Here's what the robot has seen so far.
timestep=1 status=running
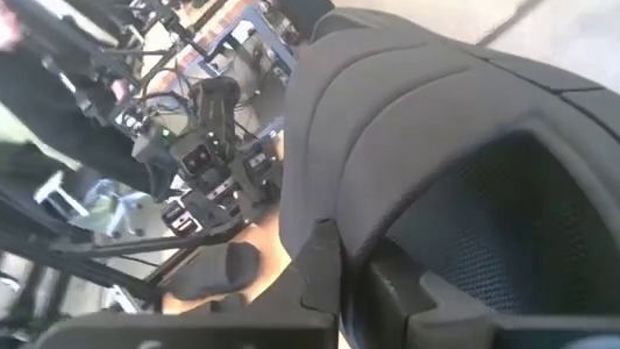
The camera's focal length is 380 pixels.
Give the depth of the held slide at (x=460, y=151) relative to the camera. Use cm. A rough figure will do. 8
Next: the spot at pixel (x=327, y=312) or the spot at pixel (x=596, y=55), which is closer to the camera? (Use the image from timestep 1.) spot at pixel (x=327, y=312)
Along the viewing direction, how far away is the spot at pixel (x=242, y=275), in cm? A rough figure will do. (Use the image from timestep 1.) 71
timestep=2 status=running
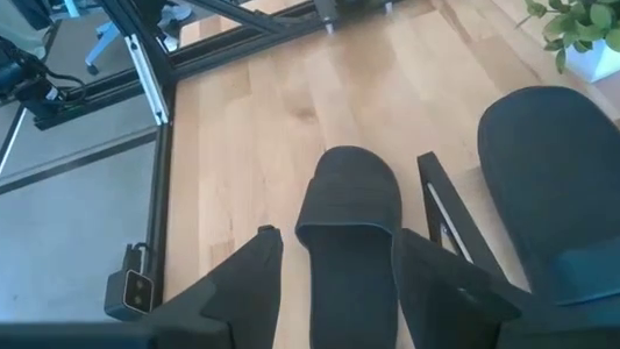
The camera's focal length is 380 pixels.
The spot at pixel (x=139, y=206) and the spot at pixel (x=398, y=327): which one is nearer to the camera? spot at pixel (x=398, y=327)
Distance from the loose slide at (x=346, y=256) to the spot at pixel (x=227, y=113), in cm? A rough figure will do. 34
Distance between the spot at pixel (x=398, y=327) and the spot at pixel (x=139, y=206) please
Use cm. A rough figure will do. 157
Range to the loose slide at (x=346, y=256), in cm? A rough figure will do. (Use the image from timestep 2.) 38
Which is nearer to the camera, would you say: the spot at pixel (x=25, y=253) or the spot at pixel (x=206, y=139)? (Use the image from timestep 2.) spot at pixel (x=206, y=139)
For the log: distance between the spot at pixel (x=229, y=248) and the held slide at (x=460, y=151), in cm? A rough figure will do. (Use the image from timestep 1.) 71
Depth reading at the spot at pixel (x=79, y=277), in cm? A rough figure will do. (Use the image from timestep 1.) 76
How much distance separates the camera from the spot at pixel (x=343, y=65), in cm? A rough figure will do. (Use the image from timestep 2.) 61
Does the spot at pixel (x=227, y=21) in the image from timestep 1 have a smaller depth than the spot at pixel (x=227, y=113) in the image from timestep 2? no
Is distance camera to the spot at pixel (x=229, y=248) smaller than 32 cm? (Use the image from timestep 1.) no
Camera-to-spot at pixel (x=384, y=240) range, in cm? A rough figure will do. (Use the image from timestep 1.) 9
